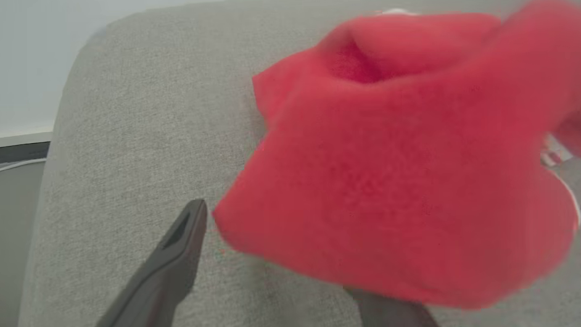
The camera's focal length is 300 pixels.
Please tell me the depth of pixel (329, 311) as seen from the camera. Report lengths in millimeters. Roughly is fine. 121
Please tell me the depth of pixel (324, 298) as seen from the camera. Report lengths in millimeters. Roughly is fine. 124
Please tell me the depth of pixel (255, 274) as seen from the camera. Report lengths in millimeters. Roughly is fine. 129
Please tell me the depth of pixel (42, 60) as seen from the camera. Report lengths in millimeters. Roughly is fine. 453
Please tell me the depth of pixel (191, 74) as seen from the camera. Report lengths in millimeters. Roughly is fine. 219
